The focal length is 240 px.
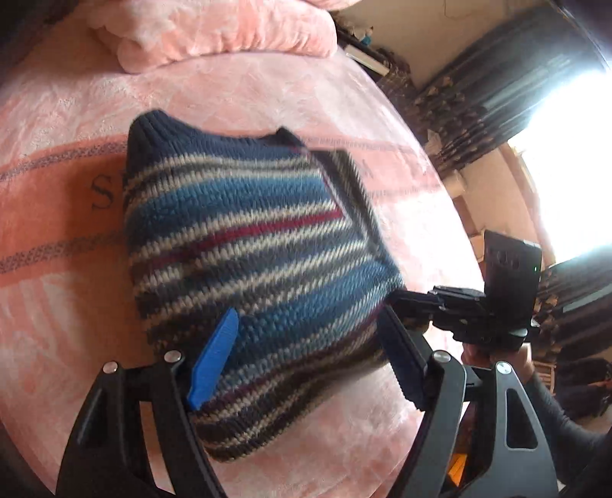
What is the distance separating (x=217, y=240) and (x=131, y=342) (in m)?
0.104

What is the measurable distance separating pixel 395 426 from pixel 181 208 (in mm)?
320

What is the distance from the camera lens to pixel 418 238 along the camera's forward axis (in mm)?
378

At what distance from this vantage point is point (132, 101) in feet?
0.583

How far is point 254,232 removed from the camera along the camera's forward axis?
0.152 m

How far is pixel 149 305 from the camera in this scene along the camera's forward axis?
109 mm

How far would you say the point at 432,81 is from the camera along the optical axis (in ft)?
5.563

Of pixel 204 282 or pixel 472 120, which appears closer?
pixel 204 282

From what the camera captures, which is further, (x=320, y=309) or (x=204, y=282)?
(x=320, y=309)

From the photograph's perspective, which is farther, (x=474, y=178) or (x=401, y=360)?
(x=474, y=178)

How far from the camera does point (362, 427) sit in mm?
197

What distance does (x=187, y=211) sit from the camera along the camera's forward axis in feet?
0.407

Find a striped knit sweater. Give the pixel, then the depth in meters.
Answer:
(248, 244), 0.145 meters

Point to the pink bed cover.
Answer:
[58, 287]

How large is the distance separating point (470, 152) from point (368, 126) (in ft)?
6.438

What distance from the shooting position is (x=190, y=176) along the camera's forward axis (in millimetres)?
130

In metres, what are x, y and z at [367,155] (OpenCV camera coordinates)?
(0.106, -0.170, 0.383)

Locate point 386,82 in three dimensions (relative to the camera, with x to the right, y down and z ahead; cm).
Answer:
(70.5, -148.9, 159.3)

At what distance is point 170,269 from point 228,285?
0.117ft
